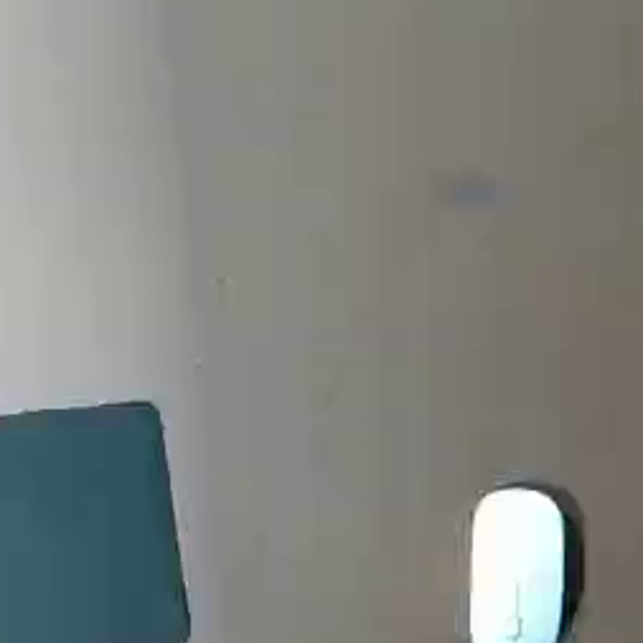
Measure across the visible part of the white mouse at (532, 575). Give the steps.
Actual size: about 5.8 cm
Endpoints: (472, 573), (566, 577)
Size in pixels = sqrt((566 - 472)^2 + (577 - 573)^2) = 94 px
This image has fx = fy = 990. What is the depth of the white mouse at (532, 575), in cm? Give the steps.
Depth = focal length * actual size / size in pixels = 990 * 5.8 / 94 = 61.1 cm
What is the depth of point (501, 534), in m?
0.615
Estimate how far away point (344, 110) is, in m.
0.606
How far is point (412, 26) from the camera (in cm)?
59.9
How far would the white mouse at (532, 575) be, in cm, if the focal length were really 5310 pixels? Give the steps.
Depth = focal length * actual size / size in pixels = 5310 * 5.8 / 94 = 327.6 cm
